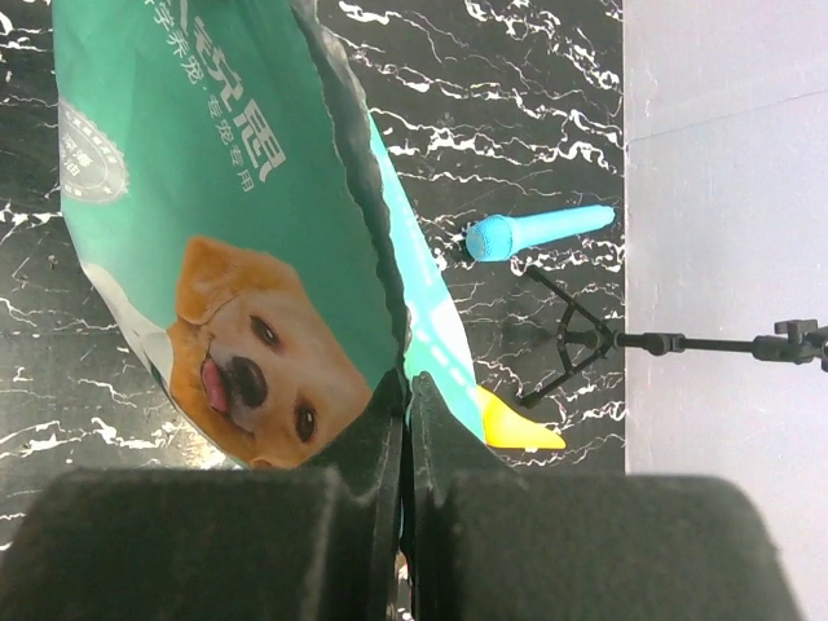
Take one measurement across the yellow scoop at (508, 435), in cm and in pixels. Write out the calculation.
Physical size ~ 3.9 cm
Opposite edges: (501, 448), (521, 416)
Size in pixels = sqrt((521 - 501)**2 + (448 - 416)**2) = 38 px
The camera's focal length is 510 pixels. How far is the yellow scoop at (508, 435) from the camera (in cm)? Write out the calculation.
Depth = focal length * physical size / size in pixels = 510 * 3.9 / 38 = 52.3 cm
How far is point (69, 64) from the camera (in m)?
0.166
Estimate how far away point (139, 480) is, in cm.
3.4
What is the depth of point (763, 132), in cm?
56.6
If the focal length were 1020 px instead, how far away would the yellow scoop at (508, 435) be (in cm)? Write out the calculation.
Depth = focal length * physical size / size in pixels = 1020 * 3.9 / 38 = 104.7 cm
